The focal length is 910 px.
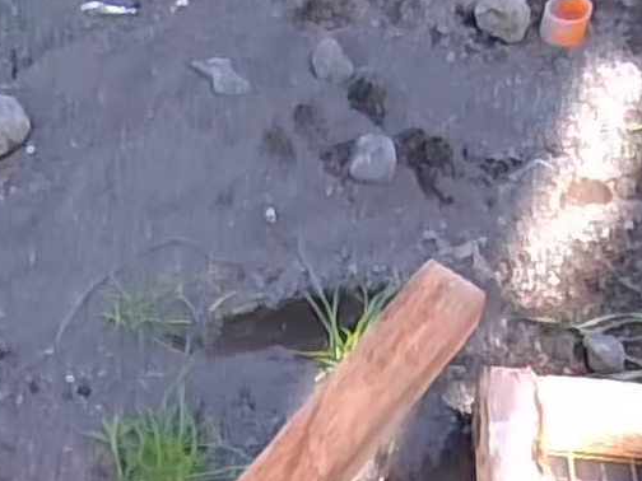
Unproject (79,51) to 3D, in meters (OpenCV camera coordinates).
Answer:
(-0.307, -0.240, 1.144)

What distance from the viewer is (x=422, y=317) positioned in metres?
0.617

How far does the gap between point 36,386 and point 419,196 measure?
0.478 m

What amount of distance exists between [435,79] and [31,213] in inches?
22.03

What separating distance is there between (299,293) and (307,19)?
503mm

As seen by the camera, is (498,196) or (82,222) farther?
(498,196)

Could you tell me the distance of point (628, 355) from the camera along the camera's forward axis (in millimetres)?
945

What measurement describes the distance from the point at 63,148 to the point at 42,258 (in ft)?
0.539

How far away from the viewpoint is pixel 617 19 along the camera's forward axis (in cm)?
132.6

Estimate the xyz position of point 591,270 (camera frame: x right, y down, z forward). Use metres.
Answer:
(0.304, 0.034, 1.039)

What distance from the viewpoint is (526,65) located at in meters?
1.260

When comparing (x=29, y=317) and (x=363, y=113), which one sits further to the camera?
(x=363, y=113)

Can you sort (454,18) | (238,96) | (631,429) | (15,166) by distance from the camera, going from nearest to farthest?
(631,429)
(15,166)
(238,96)
(454,18)

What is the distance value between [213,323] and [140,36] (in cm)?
47.0

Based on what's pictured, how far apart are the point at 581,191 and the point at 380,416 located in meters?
0.632

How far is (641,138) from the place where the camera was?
118.1 centimetres

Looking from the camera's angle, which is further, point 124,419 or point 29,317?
point 29,317

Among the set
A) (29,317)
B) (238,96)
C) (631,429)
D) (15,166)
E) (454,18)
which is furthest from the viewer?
(454,18)

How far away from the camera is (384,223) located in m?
1.020

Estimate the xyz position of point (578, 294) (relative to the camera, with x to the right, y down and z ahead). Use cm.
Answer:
(28.4, 6.0, 101.7)

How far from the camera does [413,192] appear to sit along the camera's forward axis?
1054 millimetres

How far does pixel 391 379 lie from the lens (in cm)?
59.3

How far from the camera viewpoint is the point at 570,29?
1.269m
